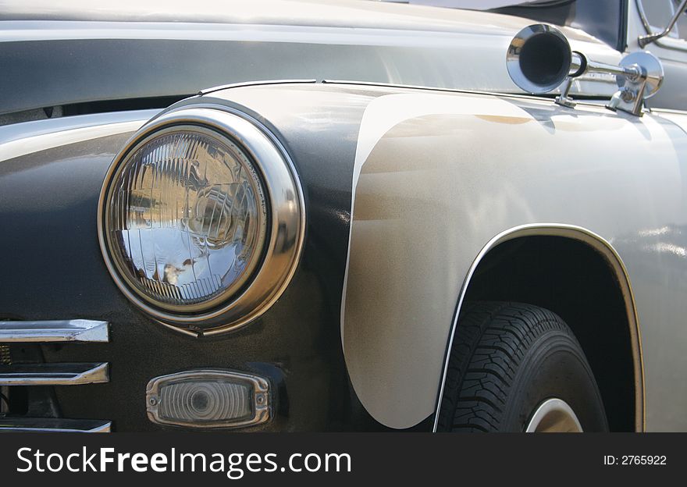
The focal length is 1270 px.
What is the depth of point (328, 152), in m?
1.309
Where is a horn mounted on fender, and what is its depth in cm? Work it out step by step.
Pixel: (564, 65)
Endpoints: (506, 53), (659, 87)
Span in the image = sqrt((659 - 506)**2 + (87 - 53)**2) = 157 px
True span ~ 20.7 cm
Depth = focal length * true span / span in the image = 1270 * 20.7 / 157 = 167.4 cm
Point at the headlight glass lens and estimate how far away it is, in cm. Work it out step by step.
Pixel: (186, 218)
Endpoints: (184, 311), (189, 126)
Span in the image = sqrt((189 - 184)**2 + (311 - 126)**2) = 185 px
True span ~ 18.6 cm
Depth = focal length * true span / span in the image = 1270 * 18.6 / 185 = 127.7 cm
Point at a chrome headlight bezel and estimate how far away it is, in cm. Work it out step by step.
Pixel: (274, 211)
Endpoints: (221, 332), (226, 107)
Span in the image = sqrt((226 - 221)**2 + (332 - 107)**2) = 225 px
True span ~ 22.4 cm
Depth = focal length * true span / span in the image = 1270 * 22.4 / 225 = 126.4 cm
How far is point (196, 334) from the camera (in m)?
1.289
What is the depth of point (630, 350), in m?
1.614
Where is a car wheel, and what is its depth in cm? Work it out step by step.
Pixel: (518, 374)
Endpoints: (451, 352), (601, 400)
Span in the image = sqrt((601 - 451)**2 + (400 - 352)**2) = 157 px
True span ~ 18.0 cm
Depth = focal length * true span / span in the image = 1270 * 18.0 / 157 = 145.6 cm
